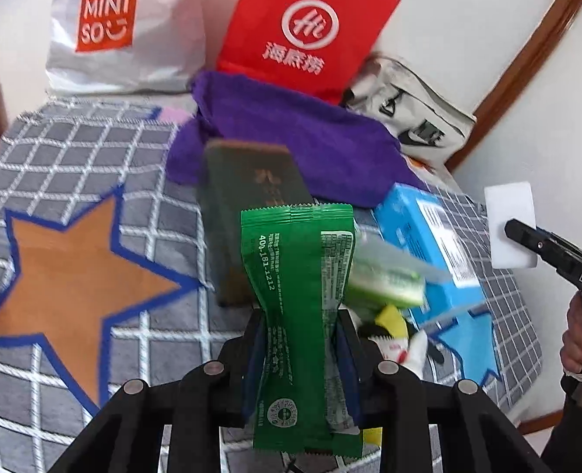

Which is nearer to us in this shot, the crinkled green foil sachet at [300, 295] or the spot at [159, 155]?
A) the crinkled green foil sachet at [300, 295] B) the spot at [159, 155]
A) the crinkled green foil sachet at [300, 295]
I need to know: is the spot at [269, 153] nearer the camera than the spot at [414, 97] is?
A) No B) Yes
B) Yes
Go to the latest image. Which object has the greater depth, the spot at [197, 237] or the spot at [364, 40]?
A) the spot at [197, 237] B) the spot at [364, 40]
B) the spot at [364, 40]
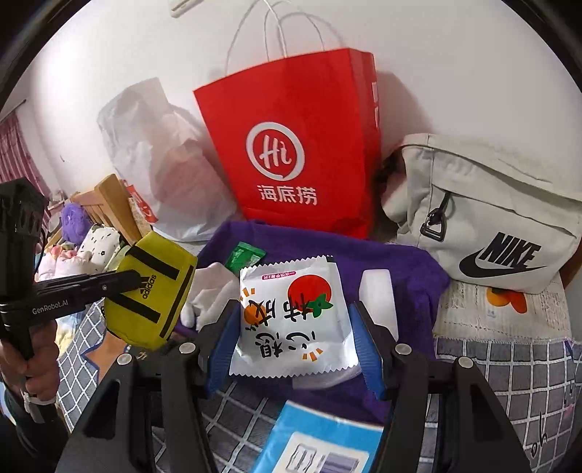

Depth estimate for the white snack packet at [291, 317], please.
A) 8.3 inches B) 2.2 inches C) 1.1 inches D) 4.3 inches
D) 4.3 inches
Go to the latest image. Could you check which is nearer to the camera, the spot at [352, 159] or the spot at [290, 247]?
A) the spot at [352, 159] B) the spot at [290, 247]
A) the spot at [352, 159]
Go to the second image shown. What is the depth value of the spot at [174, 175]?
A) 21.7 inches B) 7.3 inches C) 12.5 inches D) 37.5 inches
C) 12.5 inches
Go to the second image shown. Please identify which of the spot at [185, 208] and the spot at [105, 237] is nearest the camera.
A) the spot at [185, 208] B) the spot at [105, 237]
A) the spot at [185, 208]
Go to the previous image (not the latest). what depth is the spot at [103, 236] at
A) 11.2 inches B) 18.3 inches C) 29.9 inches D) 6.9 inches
D) 6.9 inches
